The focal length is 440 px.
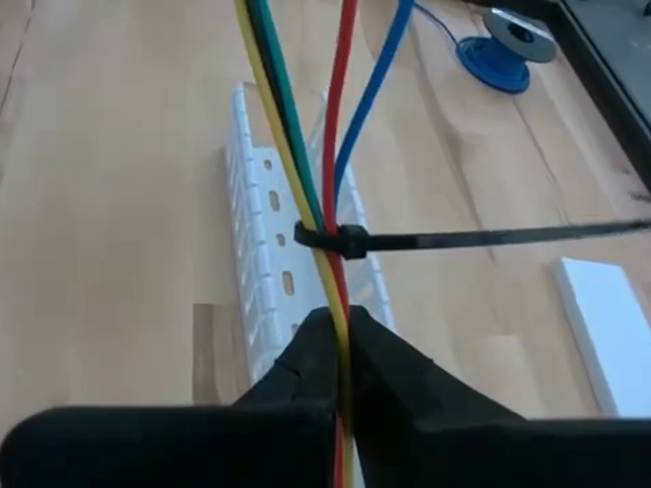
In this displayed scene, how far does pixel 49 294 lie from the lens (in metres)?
0.167

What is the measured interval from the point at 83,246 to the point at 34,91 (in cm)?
9.1

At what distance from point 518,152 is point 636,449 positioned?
1.003 ft

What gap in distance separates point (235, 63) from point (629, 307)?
27.0 centimetres

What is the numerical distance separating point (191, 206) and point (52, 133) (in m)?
0.075

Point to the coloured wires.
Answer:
(327, 149)

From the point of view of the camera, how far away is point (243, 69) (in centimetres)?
25.7

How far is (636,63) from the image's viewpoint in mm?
2282

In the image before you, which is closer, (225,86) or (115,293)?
(115,293)

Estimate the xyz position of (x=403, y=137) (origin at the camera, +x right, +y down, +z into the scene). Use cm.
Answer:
(4.8, -6.7, 27.9)

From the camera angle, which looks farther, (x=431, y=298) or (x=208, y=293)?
(x=431, y=298)

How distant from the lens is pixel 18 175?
0.611ft

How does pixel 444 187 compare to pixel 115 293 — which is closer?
pixel 115 293

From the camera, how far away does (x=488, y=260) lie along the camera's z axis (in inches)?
10.00

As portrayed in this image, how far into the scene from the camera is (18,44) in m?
0.217

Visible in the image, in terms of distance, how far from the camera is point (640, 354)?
9.77 inches

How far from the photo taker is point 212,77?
24.6cm

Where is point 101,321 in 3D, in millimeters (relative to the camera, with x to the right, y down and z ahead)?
(-89, 31, 168)
